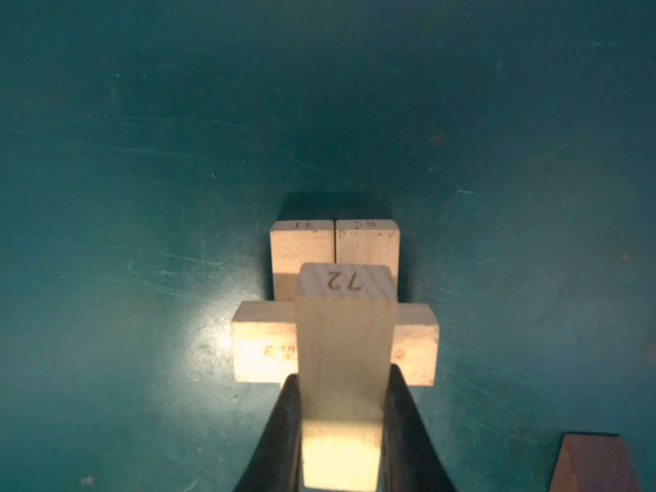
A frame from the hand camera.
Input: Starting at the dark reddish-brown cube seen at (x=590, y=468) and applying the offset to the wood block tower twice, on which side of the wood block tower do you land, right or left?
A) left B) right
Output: A) left
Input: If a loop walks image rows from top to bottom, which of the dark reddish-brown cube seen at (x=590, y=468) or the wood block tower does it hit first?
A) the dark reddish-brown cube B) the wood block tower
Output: B) the wood block tower
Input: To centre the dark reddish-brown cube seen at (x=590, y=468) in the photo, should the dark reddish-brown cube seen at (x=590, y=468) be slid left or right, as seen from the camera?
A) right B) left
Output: B) left
